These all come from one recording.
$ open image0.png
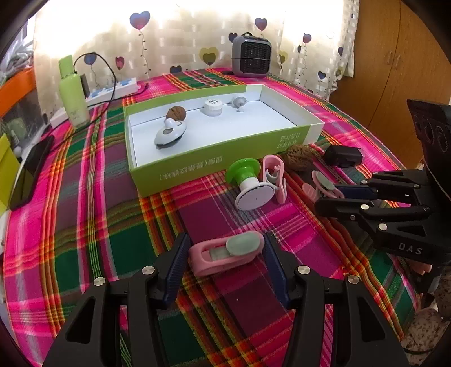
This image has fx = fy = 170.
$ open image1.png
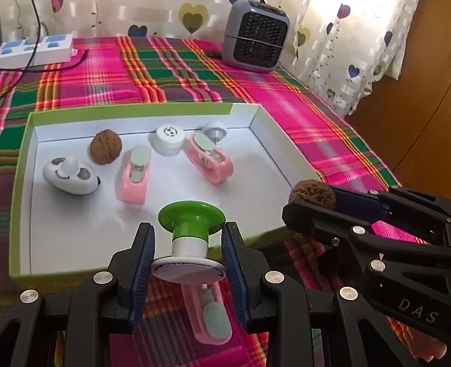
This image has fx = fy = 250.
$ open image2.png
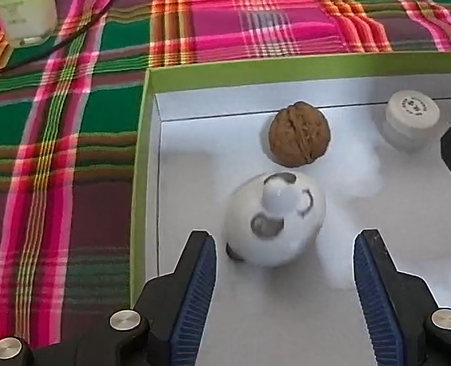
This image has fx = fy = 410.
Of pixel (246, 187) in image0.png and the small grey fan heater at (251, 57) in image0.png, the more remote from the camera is the small grey fan heater at (251, 57) in image0.png.
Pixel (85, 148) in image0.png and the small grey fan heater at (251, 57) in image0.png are 45 cm apart.
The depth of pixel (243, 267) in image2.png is 16 cm.
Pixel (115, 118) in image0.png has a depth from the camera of 24 cm.
